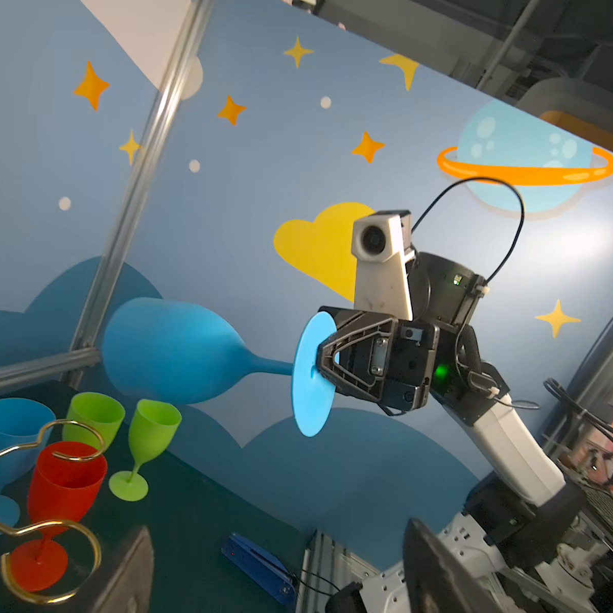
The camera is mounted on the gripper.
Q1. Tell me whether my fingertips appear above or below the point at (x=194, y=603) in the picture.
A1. Above.

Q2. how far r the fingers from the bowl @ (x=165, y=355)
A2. About 174mm.

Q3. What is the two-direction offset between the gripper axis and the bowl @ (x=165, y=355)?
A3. Left by 76mm, down by 31mm.

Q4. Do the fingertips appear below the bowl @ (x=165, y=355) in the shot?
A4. Yes.

